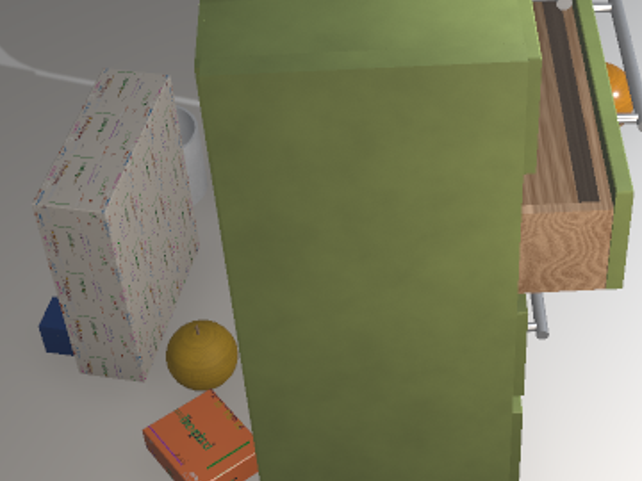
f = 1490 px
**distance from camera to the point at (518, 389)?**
The depth is 112 centimetres.

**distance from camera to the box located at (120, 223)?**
The depth is 122 centimetres.

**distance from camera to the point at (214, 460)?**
The depth is 123 centimetres.

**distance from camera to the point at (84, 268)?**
The depth is 123 centimetres.

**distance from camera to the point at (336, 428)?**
The depth is 111 centimetres.

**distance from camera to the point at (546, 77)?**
The depth is 120 centimetres.

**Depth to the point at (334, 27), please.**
The camera is 89 centimetres from the point at (334, 27).

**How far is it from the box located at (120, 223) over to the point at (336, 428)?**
Roughly 25 centimetres in a straight line.

